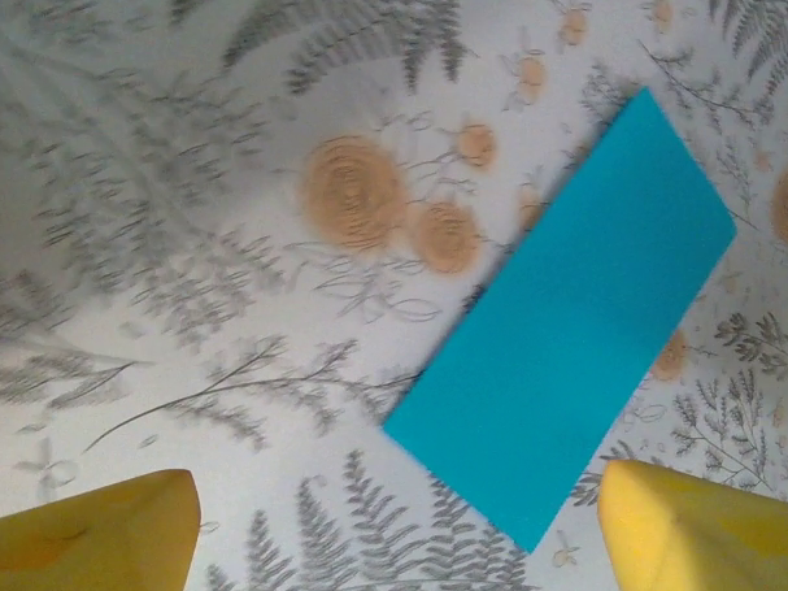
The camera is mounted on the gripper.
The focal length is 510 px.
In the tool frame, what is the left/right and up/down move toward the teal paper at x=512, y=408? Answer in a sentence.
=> It's 0.050 meters to the right and 0.061 meters down in the gripper's frame.
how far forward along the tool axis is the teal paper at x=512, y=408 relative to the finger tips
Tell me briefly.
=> 0.104 meters.
